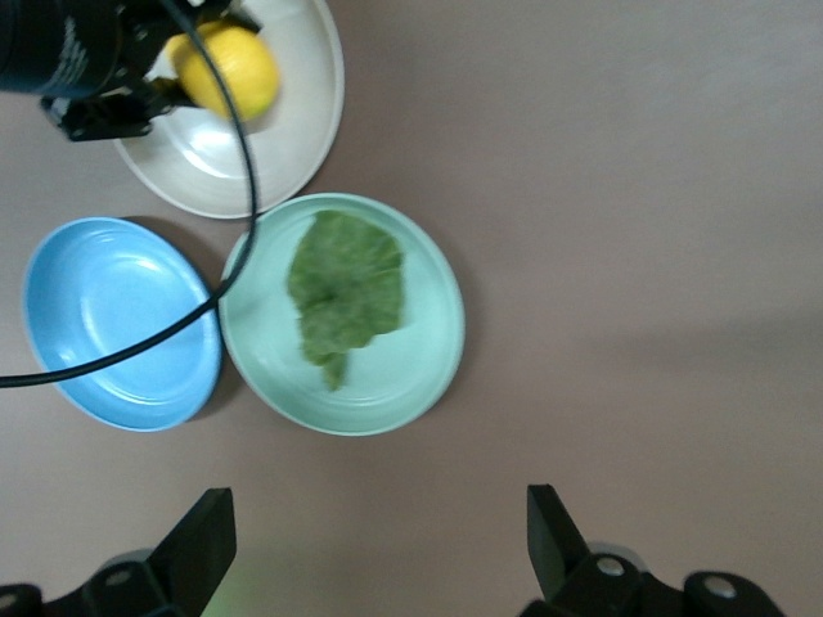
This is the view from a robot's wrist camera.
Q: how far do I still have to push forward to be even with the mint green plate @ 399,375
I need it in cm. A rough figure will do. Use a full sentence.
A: Along the gripper's pointing direction, the mint green plate @ 399,375 lies ahead of the fingertips by 23 centimeters.
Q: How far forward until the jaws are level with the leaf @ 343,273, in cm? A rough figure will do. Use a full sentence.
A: The along-axis distance from the fingertips to the leaf @ 343,273 works out to 22 centimeters.
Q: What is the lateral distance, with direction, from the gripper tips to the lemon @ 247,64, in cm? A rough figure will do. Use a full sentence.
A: The lateral offset of the lemon @ 247,64 from the gripper fingertips is 10 centimeters left.
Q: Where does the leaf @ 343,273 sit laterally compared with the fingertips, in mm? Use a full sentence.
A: Taken left-right from the claw, the leaf @ 343,273 is located 41 millimeters left.
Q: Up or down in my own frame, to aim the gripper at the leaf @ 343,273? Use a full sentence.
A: To aim directly at the leaf @ 343,273, the end effector must shift, in its own frame, up.
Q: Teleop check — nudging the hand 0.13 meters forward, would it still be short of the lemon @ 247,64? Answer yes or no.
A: Yes.
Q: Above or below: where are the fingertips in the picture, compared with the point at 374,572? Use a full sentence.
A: In the picture, the fingertips are above the point at 374,572.
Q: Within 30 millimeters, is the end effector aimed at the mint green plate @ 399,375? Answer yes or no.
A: Yes.
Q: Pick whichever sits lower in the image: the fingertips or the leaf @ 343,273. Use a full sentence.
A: In the image, the fingertips appear lower than the leaf @ 343,273.
